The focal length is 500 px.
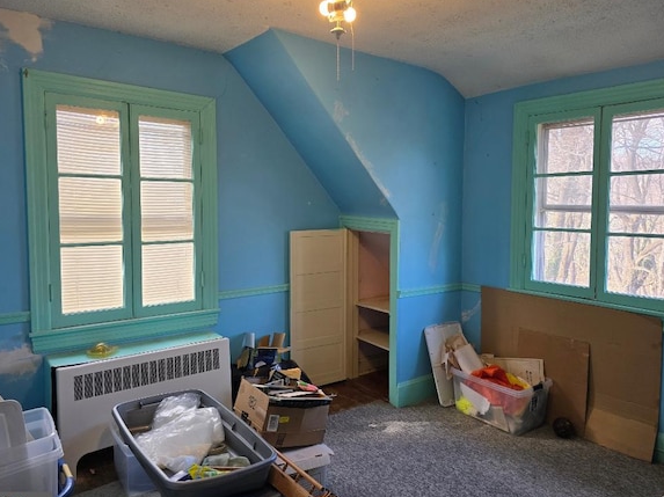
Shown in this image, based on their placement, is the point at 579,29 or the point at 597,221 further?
the point at 597,221

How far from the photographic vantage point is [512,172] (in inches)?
144

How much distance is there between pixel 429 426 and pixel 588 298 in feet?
4.42

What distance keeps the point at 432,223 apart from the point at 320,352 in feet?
4.42

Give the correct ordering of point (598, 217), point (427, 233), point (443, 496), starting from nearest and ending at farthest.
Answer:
point (443, 496) → point (598, 217) → point (427, 233)

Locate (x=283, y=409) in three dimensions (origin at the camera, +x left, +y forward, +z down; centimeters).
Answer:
(25, 259, 82)

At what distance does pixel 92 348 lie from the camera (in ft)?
9.65

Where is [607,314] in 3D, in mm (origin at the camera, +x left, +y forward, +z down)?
(-1742, 3174, 417)

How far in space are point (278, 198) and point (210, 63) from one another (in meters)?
1.03

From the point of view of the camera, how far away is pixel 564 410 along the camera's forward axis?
3387 mm

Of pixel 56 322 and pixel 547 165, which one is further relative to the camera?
pixel 547 165

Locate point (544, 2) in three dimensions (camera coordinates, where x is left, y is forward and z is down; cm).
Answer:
(-100, 235, -116)

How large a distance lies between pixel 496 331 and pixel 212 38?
2.86m

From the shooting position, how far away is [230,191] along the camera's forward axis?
11.3 ft

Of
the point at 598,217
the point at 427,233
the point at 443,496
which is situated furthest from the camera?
the point at 427,233

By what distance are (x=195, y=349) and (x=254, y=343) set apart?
0.57m

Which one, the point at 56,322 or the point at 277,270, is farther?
the point at 277,270

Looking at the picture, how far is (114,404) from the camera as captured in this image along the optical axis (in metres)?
2.80

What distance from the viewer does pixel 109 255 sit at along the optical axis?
3015 millimetres

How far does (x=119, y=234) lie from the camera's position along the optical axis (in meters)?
3.04

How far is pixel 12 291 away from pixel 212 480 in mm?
1619

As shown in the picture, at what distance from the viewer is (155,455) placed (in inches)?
89.8

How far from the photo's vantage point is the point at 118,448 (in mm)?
2671
